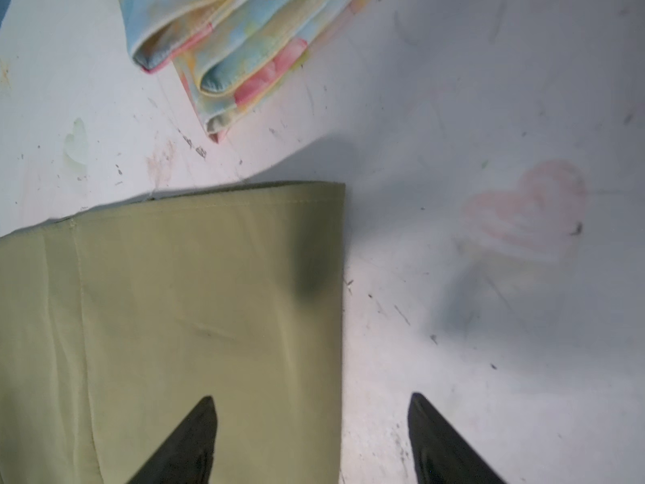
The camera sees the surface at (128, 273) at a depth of 18.7 centimeters.
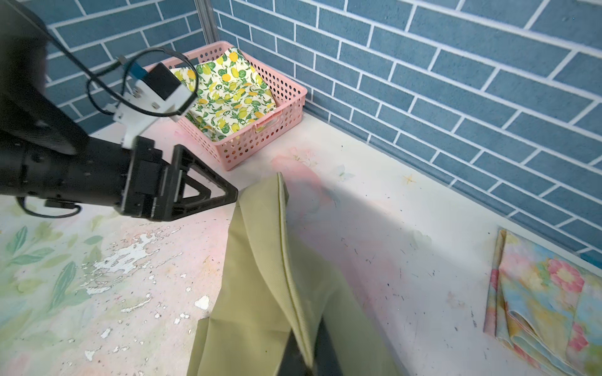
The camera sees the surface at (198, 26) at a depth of 62.7 centimeters.
